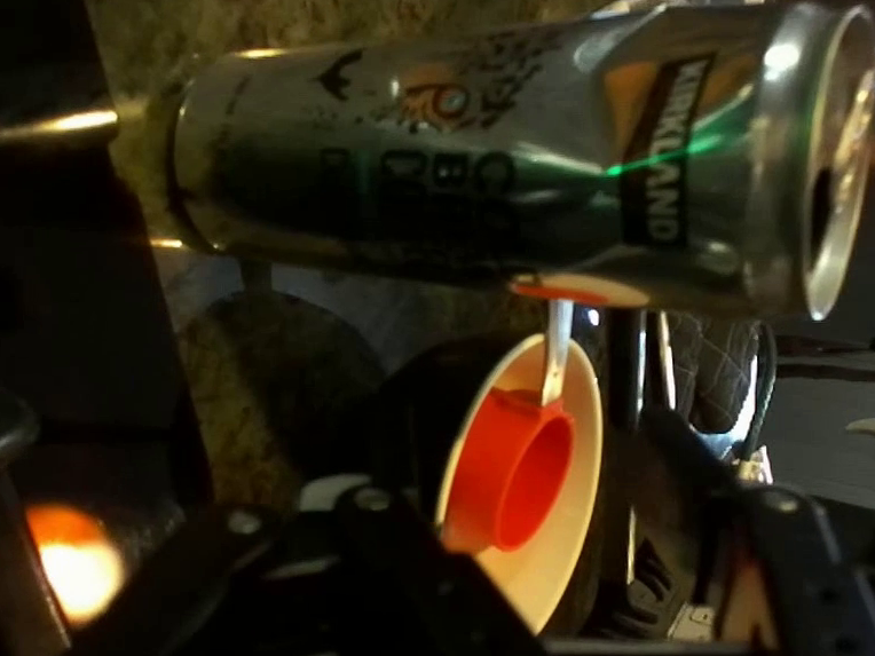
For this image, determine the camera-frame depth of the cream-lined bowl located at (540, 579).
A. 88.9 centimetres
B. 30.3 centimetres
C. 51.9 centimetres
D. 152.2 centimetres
B
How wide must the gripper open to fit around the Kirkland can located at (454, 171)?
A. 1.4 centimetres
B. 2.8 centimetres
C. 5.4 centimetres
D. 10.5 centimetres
C
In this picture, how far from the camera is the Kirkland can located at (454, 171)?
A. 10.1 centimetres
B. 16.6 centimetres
B
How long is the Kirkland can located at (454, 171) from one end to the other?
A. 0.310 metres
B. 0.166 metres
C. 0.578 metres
B
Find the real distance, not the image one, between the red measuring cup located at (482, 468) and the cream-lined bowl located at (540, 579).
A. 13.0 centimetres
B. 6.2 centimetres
B
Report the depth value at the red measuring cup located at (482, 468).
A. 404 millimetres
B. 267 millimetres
B
